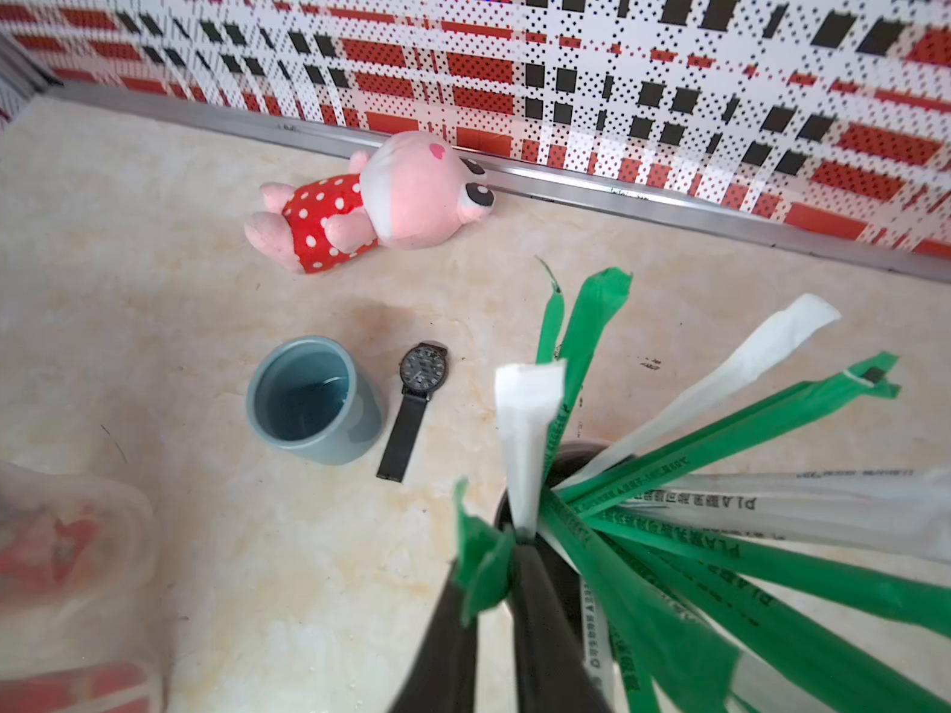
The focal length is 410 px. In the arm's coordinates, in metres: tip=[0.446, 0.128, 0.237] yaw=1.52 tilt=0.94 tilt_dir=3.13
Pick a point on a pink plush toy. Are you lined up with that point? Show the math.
Pink plush toy: at (412, 192)
Where the gripper would land if it went straight down: (493, 587)
Offset right in the image ≈ -0.074 m
Offset up in the image ≈ 0.262 m
Image right, in the arm's axes = (cos(yaw), sin(yaw)) = (cos(1.52), sin(1.52)) = (0.051, 0.999)
Image up, in the arm's axes = (-sin(yaw), cos(yaw)) = (-0.999, 0.051)
Move = offset right · image right + offset up · image up = -0.074 · (0.051, 0.999) + 0.262 · (-0.999, 0.051) = (-0.266, -0.061) m
New position = tip + move = (0.446, 0.128) + (-0.266, -0.061) = (0.180, 0.067) m
Length of the move = √((-0.266)² + (-0.061)²) = 0.273 m
Lined up (within 0.02 m)? 0.273 ≥ 0.02, so no
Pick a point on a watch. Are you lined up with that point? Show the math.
Watch: at (424, 363)
Where the gripper would land if it went straight down: (493, 587)
Offset right in the image ≈ -0.070 m
Offset up in the image ≈ 0.157 m
Image right, in the arm's axes = (cos(yaw), sin(yaw)) = (cos(1.52), sin(1.52)) = (0.051, 0.999)
Image up, in the arm's axes = (-sin(yaw), cos(yaw)) = (-0.999, 0.051)
Move = offset right · image right + offset up · image up = -0.070 · (0.051, 0.999) + 0.157 · (-0.999, 0.051) = (-0.160, -0.062) m
New position = tip + move = (0.446, 0.128) + (-0.160, -0.062) = (0.286, 0.066) m
Length of the move = √((-0.160)² + (-0.062)²) = 0.172 m
Lined up (within 0.02 m)? 0.172 ≥ 0.02, so no
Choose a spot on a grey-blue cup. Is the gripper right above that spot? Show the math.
Grey-blue cup: at (311, 401)
Where the gripper would land if it went straight down: (493, 587)
Offset right in the image ≈ -0.157 m
Offset up in the image ≈ 0.121 m
Image right, in the arm's axes = (cos(yaw), sin(yaw)) = (cos(1.52), sin(1.52)) = (0.051, 0.999)
Image up, in the arm's axes = (-sin(yaw), cos(yaw)) = (-0.999, 0.051)
Move = offset right · image right + offset up · image up = -0.157 · (0.051, 0.999) + 0.121 · (-0.999, 0.051) = (-0.129, -0.151) m
New position = tip + move = (0.446, 0.128) + (-0.129, -0.151) = (0.317, -0.023) m
Length of the move = √((-0.129)² + (-0.151)²) = 0.199 m
Lined up (within 0.02 m)? 0.199 ≥ 0.02, so no
